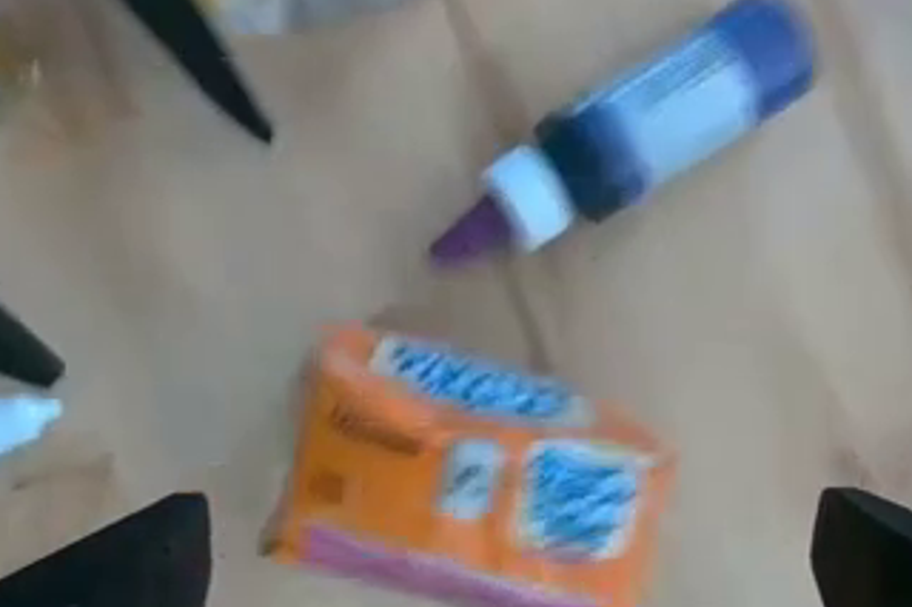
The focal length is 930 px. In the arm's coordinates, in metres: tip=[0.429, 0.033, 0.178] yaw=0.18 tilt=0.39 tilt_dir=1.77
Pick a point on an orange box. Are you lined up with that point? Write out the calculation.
Orange box: pixel (474, 500)
Spot straight below the gripper: (514, 504)
Offset right in the image ≈ -0.007 m
Offset up in the image ≈ 0.000 m
Image right, in the arm's axes = (cos(yaw), sin(yaw)) = (cos(0.18), sin(0.18)) = (0.984, 0.179)
Image up, in the arm's axes = (-sin(yaw), cos(yaw)) = (-0.179, 0.984)
Move = offset right * image right + offset up * image up = -0.007 * (0.984, 0.179) + 0.000 * (-0.179, 0.984) = (-0.007, -0.001) m
Goal = tip + move = (0.429, 0.033) + (-0.007, -0.001) = (0.422, 0.032) m
Length of the move = sqrt((-0.007)^2 + (-0.001)^2) = 0.007 m
Lined up (within 0.02 m)? 0.007 < 0.02, so yes
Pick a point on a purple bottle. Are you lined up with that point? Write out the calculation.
Purple bottle: pixel (639, 132)
Spot straight below the gripper: (514, 504)
Offset right in the image ≈ 0.039 m
Offset up in the image ≈ 0.092 m
Image right, in the arm's axes = (cos(yaw), sin(yaw)) = (cos(0.18), sin(0.18)) = (0.984, 0.179)
Image up, in the arm's axes = (-sin(yaw), cos(yaw)) = (-0.179, 0.984)
Move = offset right * image right + offset up * image up = 0.039 * (0.984, 0.179) + 0.092 * (-0.179, 0.984) = (0.022, 0.098) m
Goal = tip + move = (0.429, 0.033) + (0.022, 0.098) = (0.451, 0.131) m
Length of the move = sqrt(0.022^2 + 0.098^2) = 0.100 m
Lined up (within 0.02 m)? 0.100 >= 0.02, so no
